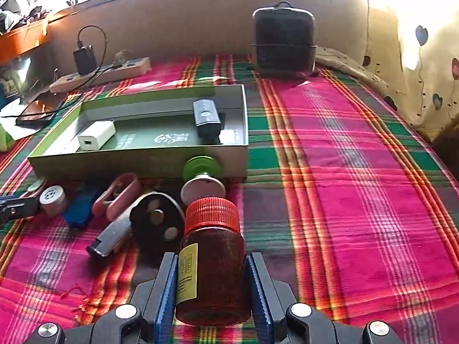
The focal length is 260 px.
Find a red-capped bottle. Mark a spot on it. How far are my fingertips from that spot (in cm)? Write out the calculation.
Where the fingertips would meet: at (212, 266), depth ≈ 12.9 cm
Red-capped bottle: at (212, 292), depth ≈ 9.4 cm
Forward = object depth − fingertip depth = 9.4 − 12.9 = -3.5 cm
Right of the fingertips ≈ 0.0 cm
Down from the fingertips ≈ 0.0 cm
Distance = √(forward² + right² + down²) = √((-3.5)² + 0.0² + 0.0²) = 3.5 cm
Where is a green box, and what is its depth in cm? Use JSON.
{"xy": [155, 139], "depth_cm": 30.2}
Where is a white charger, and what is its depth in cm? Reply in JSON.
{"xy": [100, 131], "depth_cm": 29.8}
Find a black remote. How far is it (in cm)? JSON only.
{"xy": [207, 122], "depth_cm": 27.7}
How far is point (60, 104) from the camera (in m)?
0.446
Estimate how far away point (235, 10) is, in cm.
53.4
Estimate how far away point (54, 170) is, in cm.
25.2
